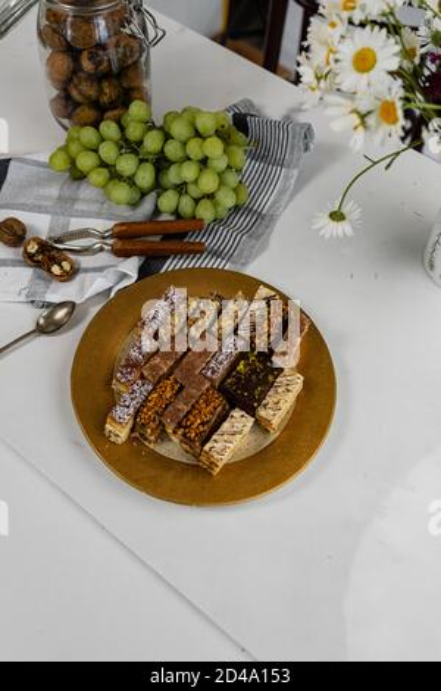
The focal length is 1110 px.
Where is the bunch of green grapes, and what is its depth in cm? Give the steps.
Position in the image: (162, 160)
Opposite edges: (58, 149), (241, 169)
Apparent size = √((241 − 58)² + (169 − 149)²) = 184 px
Actual size ≈ 23.9 cm
Depth = focal length × actual size ÷ apparent size = 1110 × 23.9 ÷ 184 = 144.2 cm
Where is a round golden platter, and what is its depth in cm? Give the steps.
Position in the image: (178, 472)
Opposite edges: (78, 349), (313, 455)
Apparent size = √((313 − 78)² + (455 − 349)²) = 258 px
Actual size ≈ 29.8 cm
Depth = focal length × actual size ÷ apparent size = 1110 × 29.8 ÷ 258 = 128.2 cm
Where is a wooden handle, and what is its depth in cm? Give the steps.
Position in the image: (155, 249)
Opposite edges: (112, 249), (205, 247)
Apparent size = √((205 − 112)² + (249 − 247)²) = 93 px
Actual size ≈ 11.9 cm
Depth = focal length × actual size ÷ apparent size = 1110 × 11.9 ÷ 93 = 142.0 cm
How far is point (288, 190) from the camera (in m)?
1.51
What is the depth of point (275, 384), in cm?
129.5
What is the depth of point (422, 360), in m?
1.38
